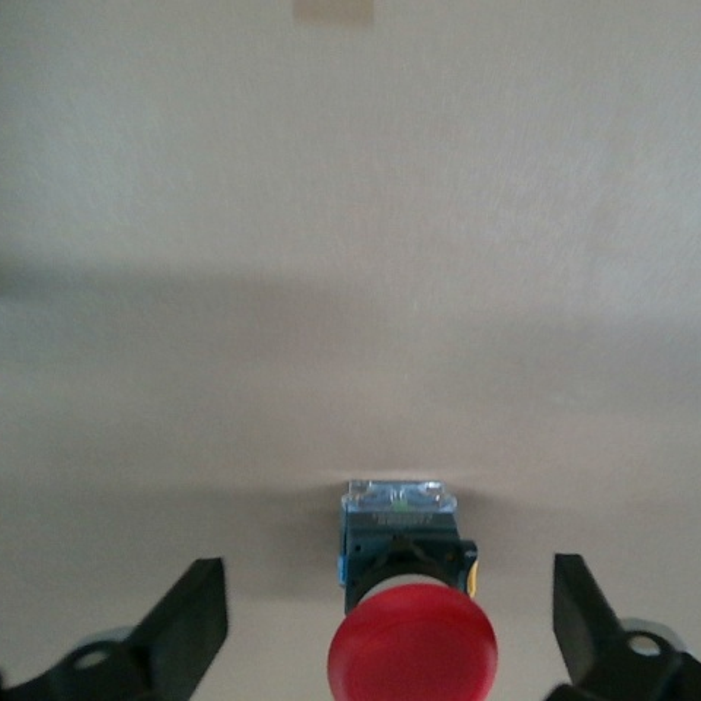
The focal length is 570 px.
Input: does the red button at (411, 649) fall within 3 inches of gripper tips
(Y/N)
Output: Y
